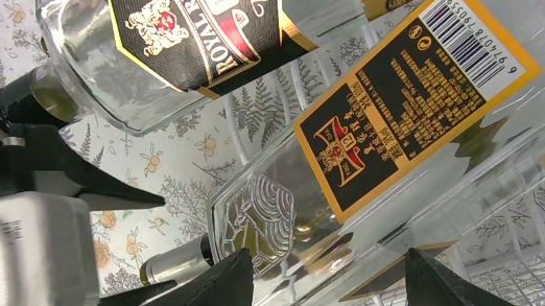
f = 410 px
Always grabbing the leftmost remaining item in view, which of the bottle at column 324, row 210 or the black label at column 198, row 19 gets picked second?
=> the bottle
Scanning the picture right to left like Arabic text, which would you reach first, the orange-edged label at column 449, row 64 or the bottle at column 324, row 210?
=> the orange-edged label
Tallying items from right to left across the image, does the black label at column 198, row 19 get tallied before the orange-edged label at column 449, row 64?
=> no
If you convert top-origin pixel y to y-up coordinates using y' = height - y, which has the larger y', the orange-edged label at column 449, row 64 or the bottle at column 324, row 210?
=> the orange-edged label
